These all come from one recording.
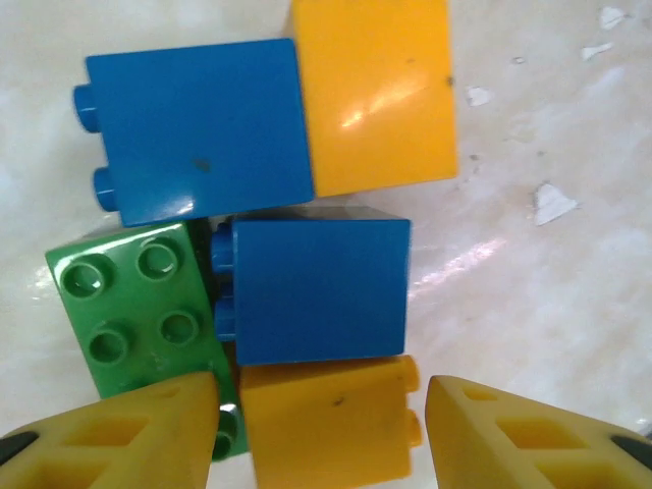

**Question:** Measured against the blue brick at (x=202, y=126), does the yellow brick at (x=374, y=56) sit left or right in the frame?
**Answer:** right

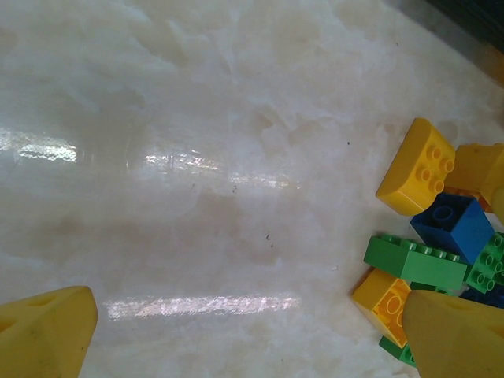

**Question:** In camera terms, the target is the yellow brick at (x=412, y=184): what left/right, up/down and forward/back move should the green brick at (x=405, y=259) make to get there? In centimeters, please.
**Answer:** 0.9 right; 4.7 up; 0.9 forward

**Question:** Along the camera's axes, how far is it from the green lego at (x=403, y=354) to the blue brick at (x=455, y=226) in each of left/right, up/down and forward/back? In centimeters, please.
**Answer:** 2.7 right; 9.4 up; 1.5 back

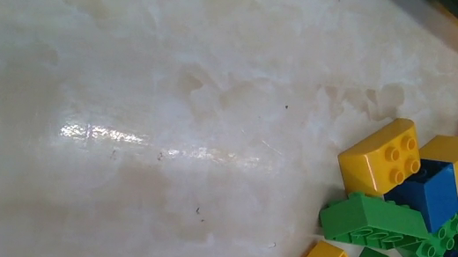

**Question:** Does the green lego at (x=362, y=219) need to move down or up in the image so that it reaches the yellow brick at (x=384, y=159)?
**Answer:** up

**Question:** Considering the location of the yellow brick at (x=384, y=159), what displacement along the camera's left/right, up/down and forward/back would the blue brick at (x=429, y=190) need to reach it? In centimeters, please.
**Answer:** 3.4 left; 2.0 up; 0.7 back

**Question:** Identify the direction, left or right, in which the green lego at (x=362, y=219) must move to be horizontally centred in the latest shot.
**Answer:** left

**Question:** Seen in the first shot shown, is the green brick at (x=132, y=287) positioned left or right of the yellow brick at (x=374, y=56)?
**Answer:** left

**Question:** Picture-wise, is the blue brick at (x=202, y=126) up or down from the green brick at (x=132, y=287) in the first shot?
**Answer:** up

